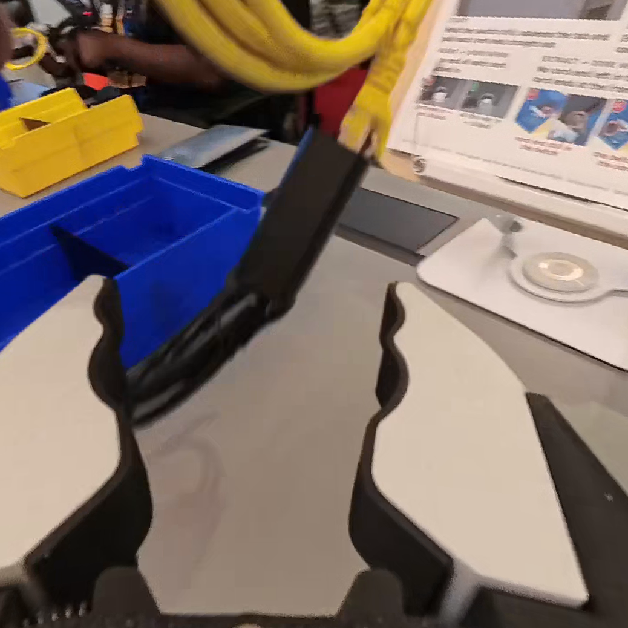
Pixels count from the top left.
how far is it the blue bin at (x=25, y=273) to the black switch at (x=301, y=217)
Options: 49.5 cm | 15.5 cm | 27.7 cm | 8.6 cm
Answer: 49.5 cm
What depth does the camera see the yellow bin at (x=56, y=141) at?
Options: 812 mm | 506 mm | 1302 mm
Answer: 812 mm
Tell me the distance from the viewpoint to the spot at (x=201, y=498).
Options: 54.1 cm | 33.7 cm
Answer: 33.7 cm
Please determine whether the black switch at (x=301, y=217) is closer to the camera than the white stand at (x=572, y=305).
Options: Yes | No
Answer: Yes
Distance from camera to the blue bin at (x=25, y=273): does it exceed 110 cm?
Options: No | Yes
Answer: No
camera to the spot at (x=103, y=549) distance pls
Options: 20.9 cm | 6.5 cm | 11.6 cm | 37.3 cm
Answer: 6.5 cm
